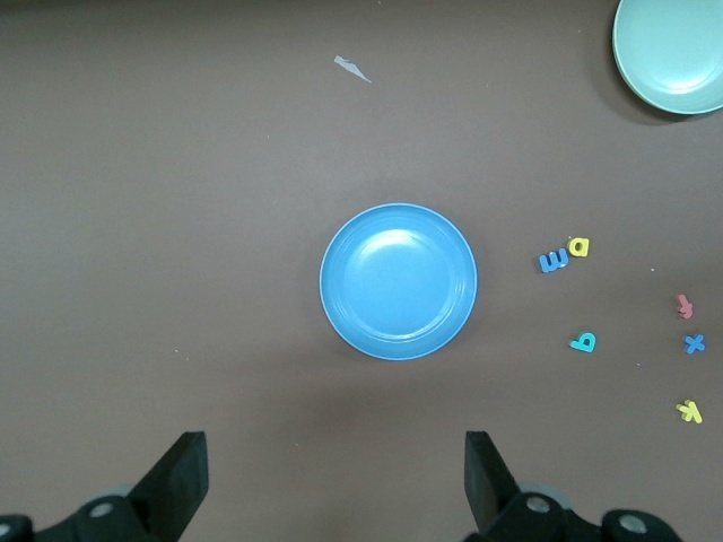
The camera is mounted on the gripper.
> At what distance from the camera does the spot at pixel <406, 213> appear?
About 55.2 centimeters.
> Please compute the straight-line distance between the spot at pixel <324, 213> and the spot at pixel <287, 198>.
About 5.2 centimeters.
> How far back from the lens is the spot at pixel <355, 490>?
About 59.1 centimeters.
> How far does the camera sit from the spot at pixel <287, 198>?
About 56.3 centimeters.
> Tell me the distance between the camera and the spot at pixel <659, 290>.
About 58.2 centimeters.
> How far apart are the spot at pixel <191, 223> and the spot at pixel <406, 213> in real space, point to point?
About 27.6 centimeters.
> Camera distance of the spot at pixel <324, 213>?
About 56.6 centimeters.
